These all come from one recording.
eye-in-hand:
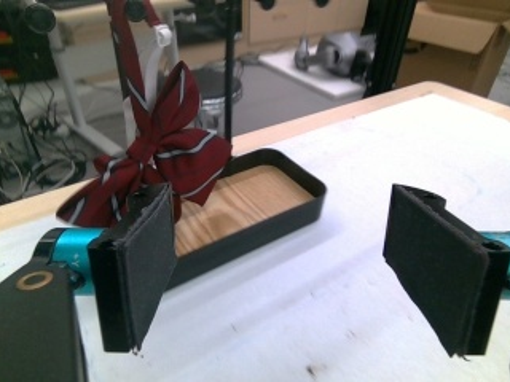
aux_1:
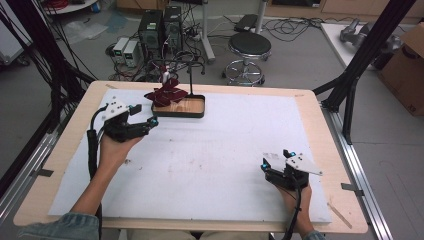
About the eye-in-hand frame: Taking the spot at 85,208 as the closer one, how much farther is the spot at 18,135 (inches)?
44.8 in behind.

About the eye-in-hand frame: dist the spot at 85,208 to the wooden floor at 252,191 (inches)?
approx 6.8 in

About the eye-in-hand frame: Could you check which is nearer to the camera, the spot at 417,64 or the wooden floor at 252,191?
That would be the wooden floor at 252,191.

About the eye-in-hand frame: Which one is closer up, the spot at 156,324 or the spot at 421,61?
It's the spot at 156,324.

